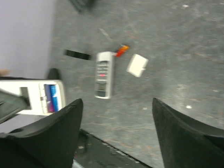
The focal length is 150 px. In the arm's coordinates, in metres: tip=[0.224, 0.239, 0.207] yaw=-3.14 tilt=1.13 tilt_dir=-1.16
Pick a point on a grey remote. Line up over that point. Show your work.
Grey remote: pixel (104, 74)
Where the gripper would land: (183, 99)
Offset right in the picture ~ -0.203 m
Offset up in the picture ~ 0.070 m
Picture right, in the arm's axes = (cos(yaw), sin(yaw)) = (cos(-3.14), sin(-3.14)) = (-1.000, -0.002)
Picture up, in the arm's axes = (-sin(yaw), cos(yaw)) = (0.002, -1.000)
Move = offset right * picture right + offset up * picture up = -0.203 * (-1.000, -0.002) + 0.070 * (0.002, -1.000) = (0.203, -0.070) m
New position = tip + move = (0.224, 0.239) + (0.203, -0.070) = (0.427, 0.169) m
Distance to move = sqrt(0.203**2 + (-0.070)**2) = 0.215 m
Lined up before moving (within 0.02 m)? 0.215 >= 0.02, so no
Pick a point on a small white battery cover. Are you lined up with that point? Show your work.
Small white battery cover: pixel (137, 65)
Where the gripper would land: (183, 99)
Offset right in the picture ~ -0.105 m
Offset up in the picture ~ 0.085 m
Picture right, in the arm's axes = (cos(yaw), sin(yaw)) = (cos(-3.14), sin(-3.14)) = (-1.000, -0.002)
Picture up, in the arm's axes = (-sin(yaw), cos(yaw)) = (0.002, -1.000)
Move = offset right * picture right + offset up * picture up = -0.105 * (-1.000, -0.002) + 0.085 * (0.002, -1.000) = (0.105, -0.085) m
New position = tip + move = (0.224, 0.239) + (0.105, -0.085) = (0.329, 0.154) m
Distance to move = sqrt(0.105**2 + (-0.085)**2) = 0.135 m
Lined up (within 0.02 m)? 0.135 >= 0.02, so no
